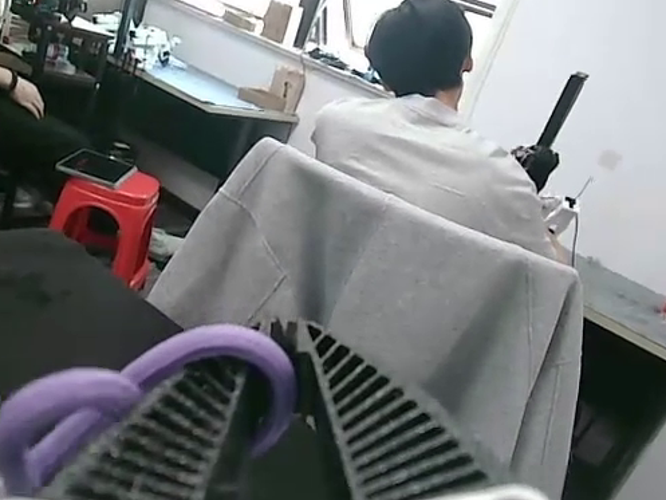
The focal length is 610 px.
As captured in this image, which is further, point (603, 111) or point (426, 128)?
point (603, 111)

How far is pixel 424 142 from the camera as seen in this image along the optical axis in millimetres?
959

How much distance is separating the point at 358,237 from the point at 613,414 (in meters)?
1.454

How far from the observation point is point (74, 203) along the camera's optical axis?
178.5 cm

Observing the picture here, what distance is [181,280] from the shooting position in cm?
83.2

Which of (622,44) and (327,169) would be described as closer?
(327,169)

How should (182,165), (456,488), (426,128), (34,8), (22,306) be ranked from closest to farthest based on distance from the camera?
(456,488)
(22,306)
(426,128)
(34,8)
(182,165)

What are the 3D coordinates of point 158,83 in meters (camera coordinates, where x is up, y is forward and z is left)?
(0.678, 2.439, 0.710)

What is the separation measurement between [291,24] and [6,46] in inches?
47.11

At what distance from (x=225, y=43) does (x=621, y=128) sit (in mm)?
1903

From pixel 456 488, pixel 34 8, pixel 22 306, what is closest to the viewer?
pixel 456 488

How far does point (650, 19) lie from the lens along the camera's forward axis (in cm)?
184.1

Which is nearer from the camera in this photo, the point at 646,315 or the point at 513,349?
the point at 513,349

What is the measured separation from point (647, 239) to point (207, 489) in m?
2.061

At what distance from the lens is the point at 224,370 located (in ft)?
0.380

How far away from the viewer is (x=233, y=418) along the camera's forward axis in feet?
0.350

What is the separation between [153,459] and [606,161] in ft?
6.804

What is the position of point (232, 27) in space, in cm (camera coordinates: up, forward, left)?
(109.2, 292.8, 49.3)

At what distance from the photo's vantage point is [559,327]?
77.1 cm

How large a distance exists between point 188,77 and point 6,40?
0.767 m

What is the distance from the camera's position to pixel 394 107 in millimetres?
1030

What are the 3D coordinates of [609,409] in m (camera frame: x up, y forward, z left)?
(-0.478, 1.867, -0.830)

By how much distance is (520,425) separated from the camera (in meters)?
0.786
